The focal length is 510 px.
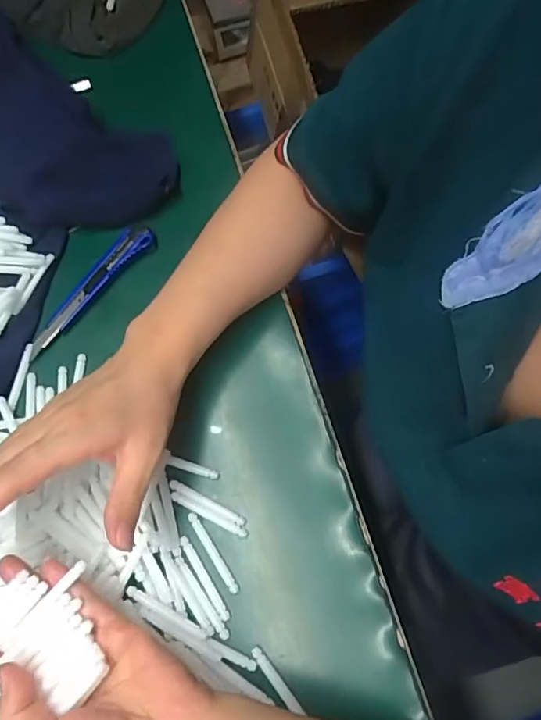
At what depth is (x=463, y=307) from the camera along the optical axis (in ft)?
0.704

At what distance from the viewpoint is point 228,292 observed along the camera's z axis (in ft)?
1.128

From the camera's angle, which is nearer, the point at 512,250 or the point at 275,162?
the point at 512,250

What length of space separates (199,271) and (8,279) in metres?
0.174

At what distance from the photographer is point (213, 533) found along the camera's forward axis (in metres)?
0.340

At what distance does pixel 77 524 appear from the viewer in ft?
1.111

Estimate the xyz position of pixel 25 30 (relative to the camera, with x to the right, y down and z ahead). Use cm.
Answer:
(-22.5, -30.3, 46.7)

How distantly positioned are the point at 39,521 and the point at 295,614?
180 mm

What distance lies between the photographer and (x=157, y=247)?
0.419 meters

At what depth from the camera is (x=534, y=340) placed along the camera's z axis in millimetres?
219

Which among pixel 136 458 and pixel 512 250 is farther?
pixel 136 458

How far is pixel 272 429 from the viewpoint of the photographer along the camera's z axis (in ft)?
1.194

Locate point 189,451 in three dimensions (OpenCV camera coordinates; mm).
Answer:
(-57, 65, 361)

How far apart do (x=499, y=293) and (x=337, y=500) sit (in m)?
0.187

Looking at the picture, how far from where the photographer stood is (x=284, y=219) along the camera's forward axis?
0.361 metres

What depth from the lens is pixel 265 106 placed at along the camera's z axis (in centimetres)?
71.0

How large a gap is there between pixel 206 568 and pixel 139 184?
30.2cm

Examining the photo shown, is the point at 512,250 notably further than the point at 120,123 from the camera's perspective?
No

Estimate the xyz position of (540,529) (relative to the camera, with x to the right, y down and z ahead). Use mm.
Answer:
(123, 77, 232)

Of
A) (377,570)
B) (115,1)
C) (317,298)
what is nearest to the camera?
(377,570)

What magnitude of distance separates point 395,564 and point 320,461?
0.144 meters

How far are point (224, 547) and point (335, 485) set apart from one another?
0.085 meters

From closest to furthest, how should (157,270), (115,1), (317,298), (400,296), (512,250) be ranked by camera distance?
(512,250)
(400,296)
(157,270)
(115,1)
(317,298)
